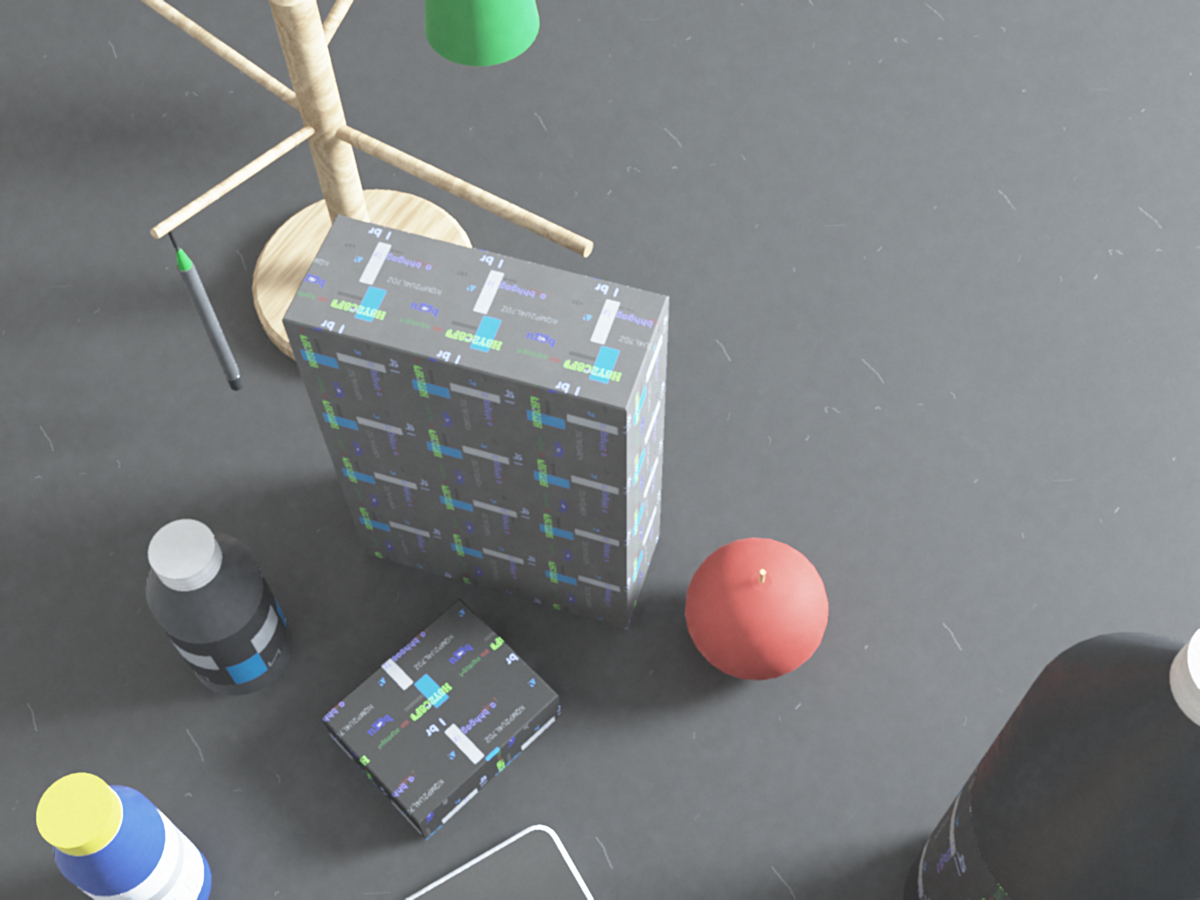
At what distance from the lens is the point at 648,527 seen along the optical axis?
72.0 centimetres

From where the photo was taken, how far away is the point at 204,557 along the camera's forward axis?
64.3 cm

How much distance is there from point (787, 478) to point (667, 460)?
0.221 feet

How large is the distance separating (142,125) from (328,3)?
0.157m

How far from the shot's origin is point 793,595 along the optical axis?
2.255ft

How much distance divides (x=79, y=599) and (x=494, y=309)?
1.064ft

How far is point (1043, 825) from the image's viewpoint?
465 mm

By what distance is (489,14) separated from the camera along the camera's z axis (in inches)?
31.61

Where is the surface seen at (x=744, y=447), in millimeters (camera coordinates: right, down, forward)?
(81, -1, 802)

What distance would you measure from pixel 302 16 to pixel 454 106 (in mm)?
274

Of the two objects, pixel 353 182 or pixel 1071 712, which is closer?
pixel 1071 712

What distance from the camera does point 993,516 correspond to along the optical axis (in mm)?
777

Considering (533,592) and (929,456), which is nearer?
(533,592)

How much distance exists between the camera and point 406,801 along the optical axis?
0.673m

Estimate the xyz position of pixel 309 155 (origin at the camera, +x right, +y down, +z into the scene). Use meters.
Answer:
(-0.187, -0.190, 0.917)

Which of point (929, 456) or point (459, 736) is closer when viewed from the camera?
point (459, 736)

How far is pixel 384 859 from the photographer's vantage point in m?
0.689
